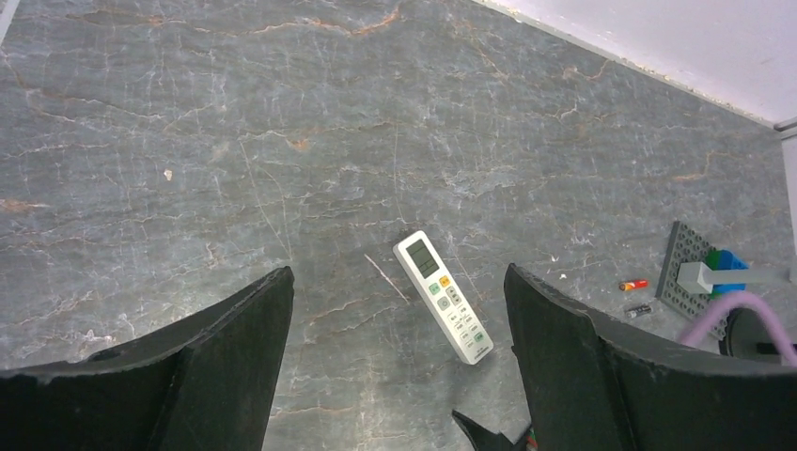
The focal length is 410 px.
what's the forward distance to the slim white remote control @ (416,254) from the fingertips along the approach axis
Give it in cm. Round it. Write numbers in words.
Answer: Seventeen centimetres
